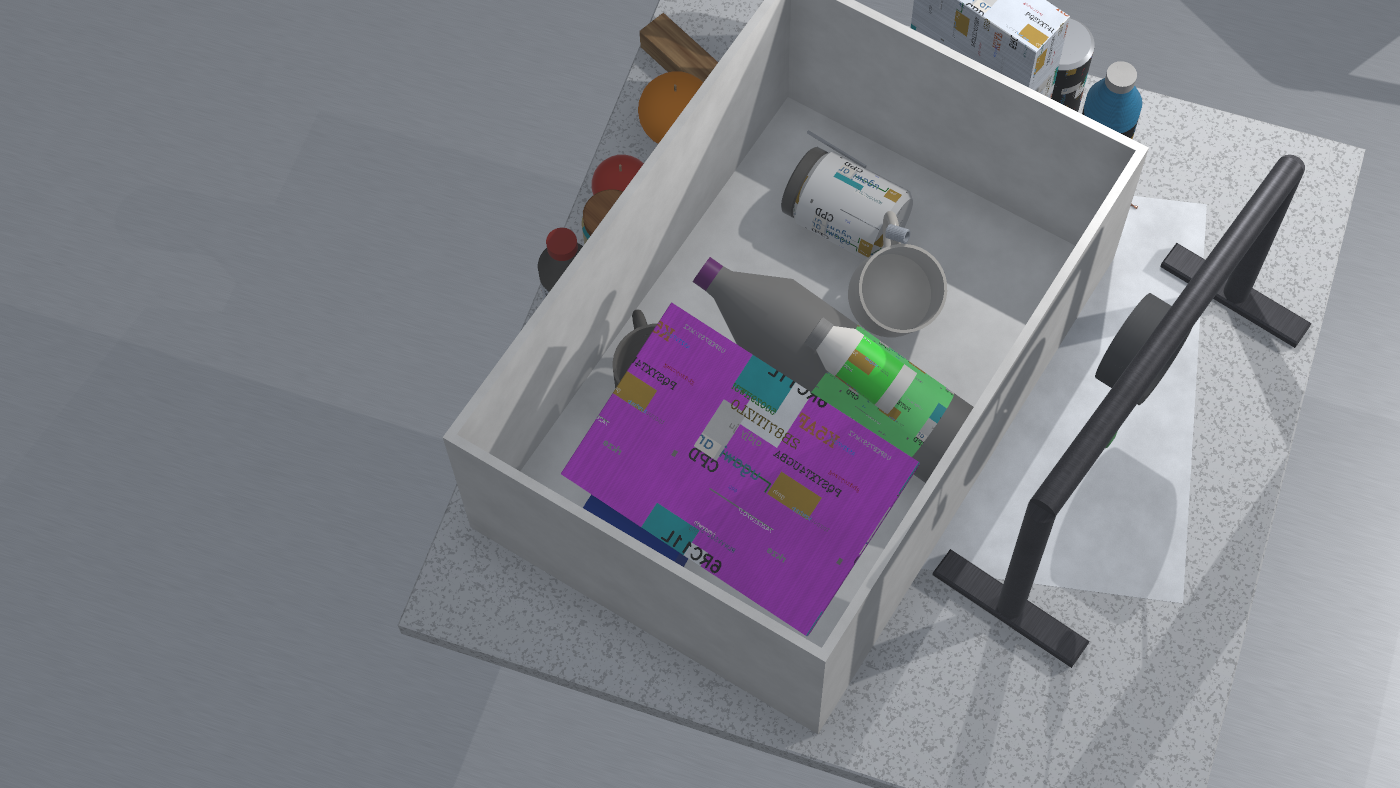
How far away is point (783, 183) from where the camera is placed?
2.328 m

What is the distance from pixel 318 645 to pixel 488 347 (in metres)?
0.464

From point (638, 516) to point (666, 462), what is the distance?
5.7 cm

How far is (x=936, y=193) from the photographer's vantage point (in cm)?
231.9

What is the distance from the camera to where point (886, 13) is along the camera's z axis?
3.172 metres

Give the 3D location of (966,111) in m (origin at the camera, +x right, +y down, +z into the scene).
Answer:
(0.267, -0.283, 2.196)

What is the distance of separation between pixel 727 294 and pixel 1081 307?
0.384 meters

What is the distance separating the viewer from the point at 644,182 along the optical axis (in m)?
2.089

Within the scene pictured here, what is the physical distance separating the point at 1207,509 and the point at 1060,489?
34.3 cm

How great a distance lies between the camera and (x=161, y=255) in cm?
302.7

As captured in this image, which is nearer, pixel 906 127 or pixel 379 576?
pixel 906 127

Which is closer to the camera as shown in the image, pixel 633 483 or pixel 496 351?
pixel 633 483

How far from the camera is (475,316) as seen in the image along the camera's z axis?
297.7 cm

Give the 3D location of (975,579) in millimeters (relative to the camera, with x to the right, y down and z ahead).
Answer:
(267, 180, 2126)

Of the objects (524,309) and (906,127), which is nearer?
(906,127)

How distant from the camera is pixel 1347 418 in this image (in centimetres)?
288.8

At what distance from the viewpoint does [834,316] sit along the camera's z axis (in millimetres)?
2120
